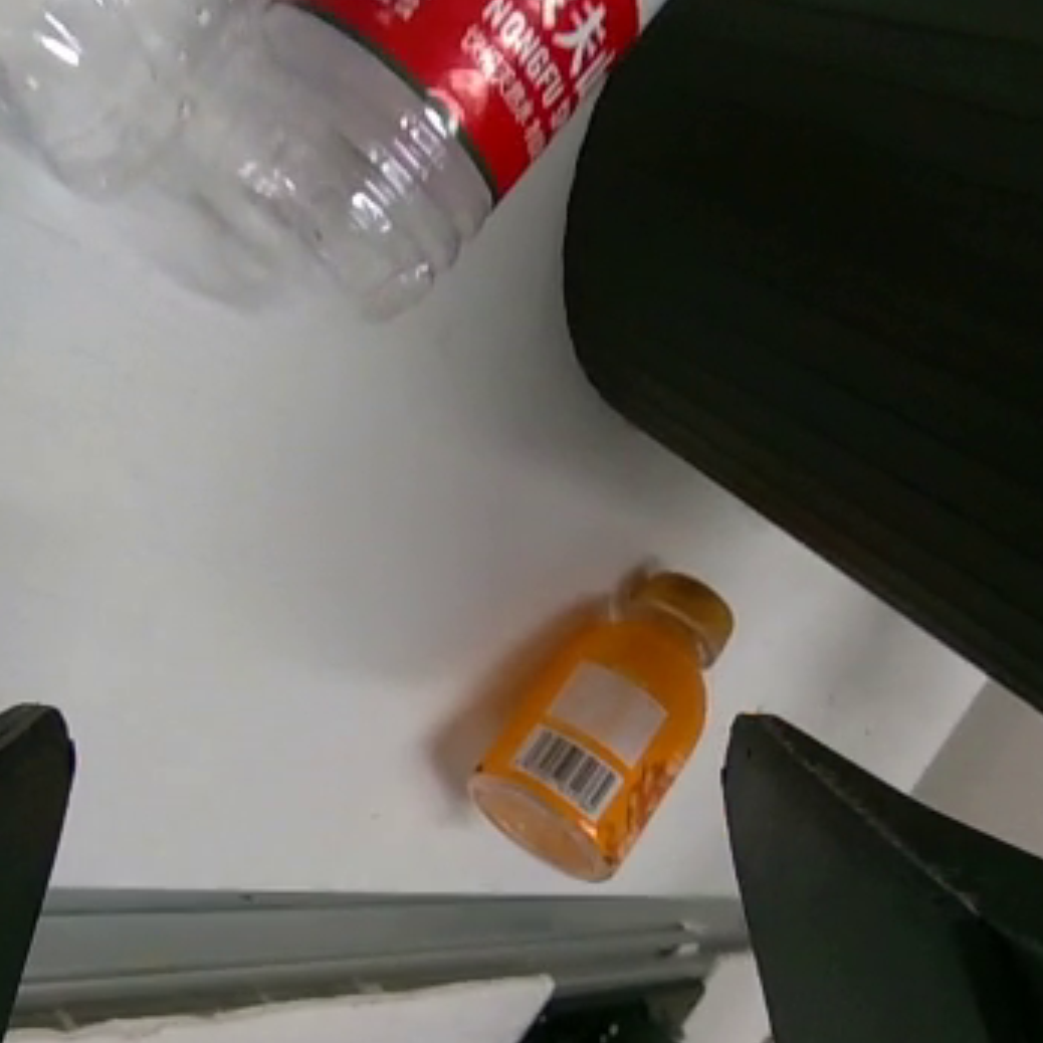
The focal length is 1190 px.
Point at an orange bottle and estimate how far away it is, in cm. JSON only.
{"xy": [598, 734], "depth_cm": 41.8}
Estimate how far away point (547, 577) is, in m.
0.435
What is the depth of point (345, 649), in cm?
38.5
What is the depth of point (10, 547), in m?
0.287
